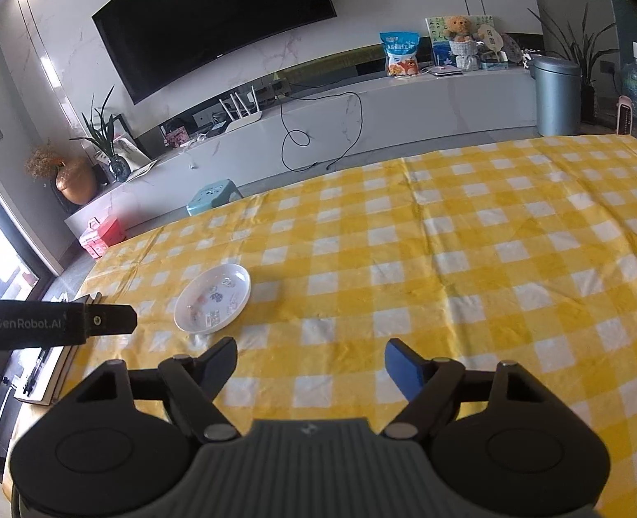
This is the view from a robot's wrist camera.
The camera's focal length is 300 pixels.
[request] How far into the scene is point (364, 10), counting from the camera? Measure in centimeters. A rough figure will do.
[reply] Around 109 cm.
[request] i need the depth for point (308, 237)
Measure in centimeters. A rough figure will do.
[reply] Around 35 cm.
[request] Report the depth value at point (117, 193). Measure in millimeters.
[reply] Around 1540 mm.
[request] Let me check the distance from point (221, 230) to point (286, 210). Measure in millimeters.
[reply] Around 101 mm.
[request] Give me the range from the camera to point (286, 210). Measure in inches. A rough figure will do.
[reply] Around 16 in.
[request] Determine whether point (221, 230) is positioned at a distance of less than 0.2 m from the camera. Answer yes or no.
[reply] No.
